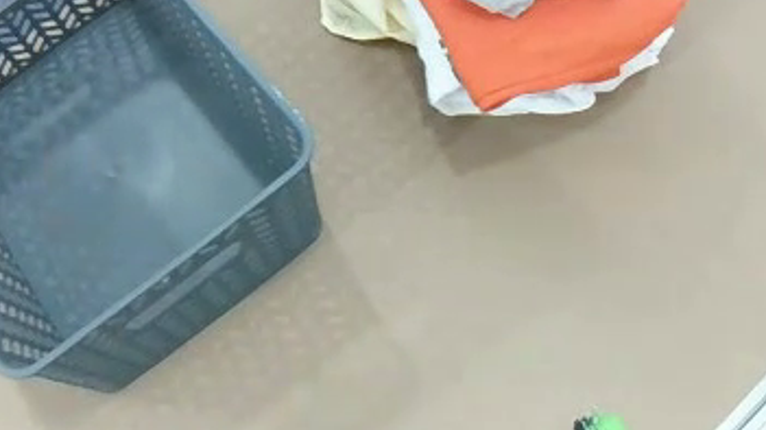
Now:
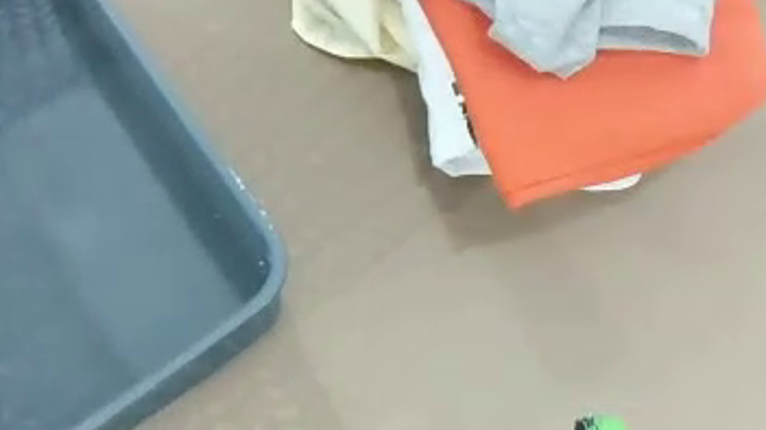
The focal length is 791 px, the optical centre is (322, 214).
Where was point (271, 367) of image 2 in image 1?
[318, 270]
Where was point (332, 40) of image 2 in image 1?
[352, 29]
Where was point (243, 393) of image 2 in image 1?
[296, 292]
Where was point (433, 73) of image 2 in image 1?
[425, 36]
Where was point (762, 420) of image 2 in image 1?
[731, 293]
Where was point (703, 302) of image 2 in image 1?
[666, 200]
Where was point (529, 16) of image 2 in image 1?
out of view
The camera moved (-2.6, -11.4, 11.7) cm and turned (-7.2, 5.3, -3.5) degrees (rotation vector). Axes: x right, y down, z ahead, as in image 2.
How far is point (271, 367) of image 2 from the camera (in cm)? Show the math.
In image 1: (318, 270)
Lens distortion: small
Without the rotation = (318, 270) rotated by (7.2, -5.3, 3.5) degrees = (244, 168)
Parallax in y = 168 - 367 = -199 px
Pixels from centre = 168 - 214 = -46 px
Depth = (focal length · move down - pixels from centre · move ahead) / parallax = (791 · (-11.4) - (-46) · 11.7) / (-199) = (-9017.4 - (-538.2)) / (-199) = -8479.2 / (-199) = 42.6 cm
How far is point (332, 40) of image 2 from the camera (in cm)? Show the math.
In image 1: (352, 29)
Lens distortion: small
Without the rotation = (352, 29) rotated by (7.2, -5.3, 3.5) degrees = (293, -80)
Parallax in y = -80 - 40 = -120 px
Pixels from centre = -80 - 214 = -294 px
Depth = (focal length · move down - pixels from centre · move ahead) / parallax = (791 · (-11.4) - (-294) · 11.7) / (-120) = (-9017.4 - (-3439.8)) / (-120) = -5577.6 / (-120) = 46.5 cm
